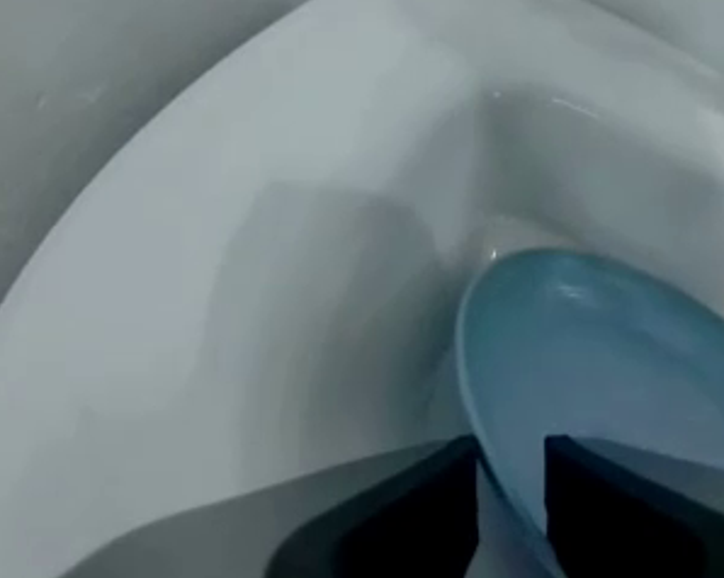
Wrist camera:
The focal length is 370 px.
closer to camera: the point at (x=577, y=30) or the point at (x=224, y=120)?
The point at (x=224, y=120).
Estimate the distance from the camera to the point at (x=285, y=382). Roughly is fine.
11 centimeters.
Which of the two, the point at (x=504, y=188) or the point at (x=176, y=346), is further from the camera?
The point at (x=504, y=188).
distance from the point at (x=615, y=156) to the point at (x=224, y=120)? Roughly is fine.
20 centimeters.
Quick one: depth of the point at (x=615, y=156)? Roughly is fine.
17 centimeters.
How far away does the point at (x=659, y=224) sit from the point where this was shot? Roughly is fine.
18 centimeters.
